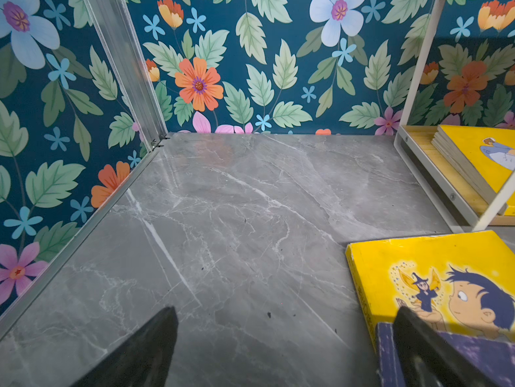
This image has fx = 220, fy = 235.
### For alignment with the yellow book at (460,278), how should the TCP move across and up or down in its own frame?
Right by 15.1 cm, then down by 5.7 cm

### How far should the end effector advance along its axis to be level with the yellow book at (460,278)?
7.5 cm

